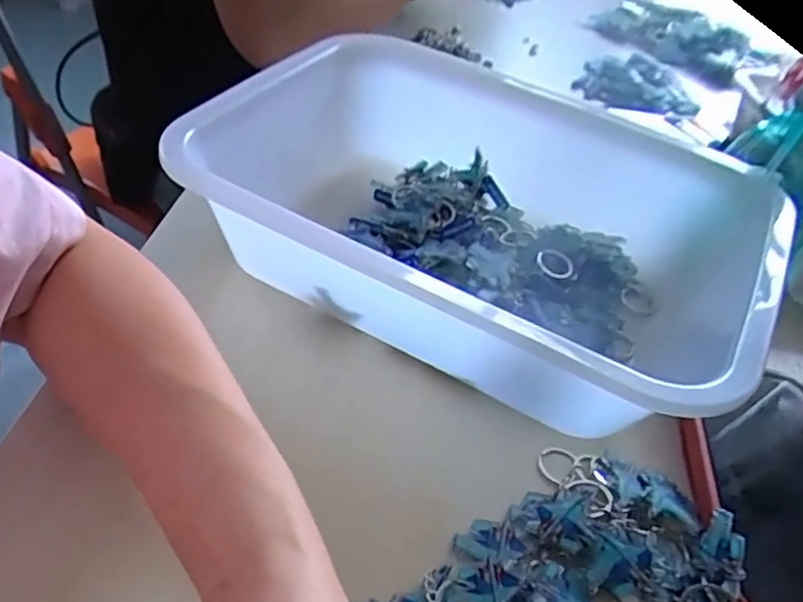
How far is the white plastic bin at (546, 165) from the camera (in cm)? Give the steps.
Edge pixels: (164, 133), (768, 354)
True size ≈ 40.9 cm
Size in pixels = √((768 − 164)² + (354 − 133)²) = 643 px
Focal length ≈ 640 px
Depth = focal length × true size / size in pixels = 640 × 40.9 / 643 = 40.7 cm
